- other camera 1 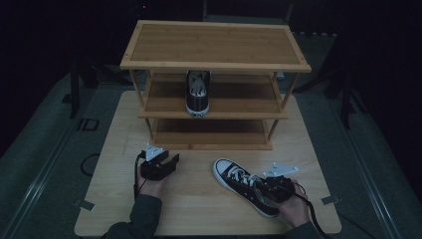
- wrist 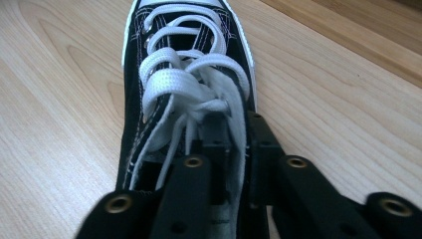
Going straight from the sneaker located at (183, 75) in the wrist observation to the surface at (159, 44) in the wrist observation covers 3.9cm.
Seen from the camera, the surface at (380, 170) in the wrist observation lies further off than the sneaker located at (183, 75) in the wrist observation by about 5.5cm.
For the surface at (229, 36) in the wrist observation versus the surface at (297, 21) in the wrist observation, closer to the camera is the surface at (229, 36) in the wrist observation.
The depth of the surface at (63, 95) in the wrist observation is 16.8cm.
